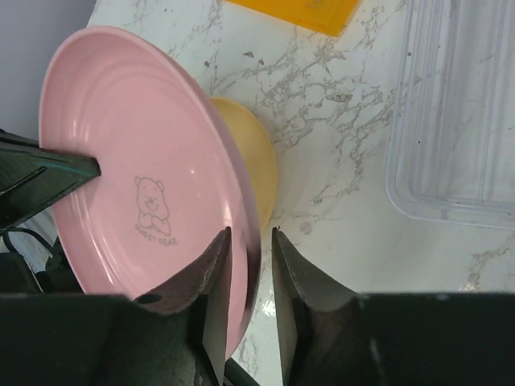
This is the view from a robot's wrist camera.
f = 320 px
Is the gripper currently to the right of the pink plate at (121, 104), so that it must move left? Yes.
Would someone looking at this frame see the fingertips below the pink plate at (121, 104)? Yes.
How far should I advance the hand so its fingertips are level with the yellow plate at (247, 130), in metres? 0.189
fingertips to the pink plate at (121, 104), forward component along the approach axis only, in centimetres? 8.7
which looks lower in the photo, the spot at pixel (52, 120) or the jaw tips The jaw tips.
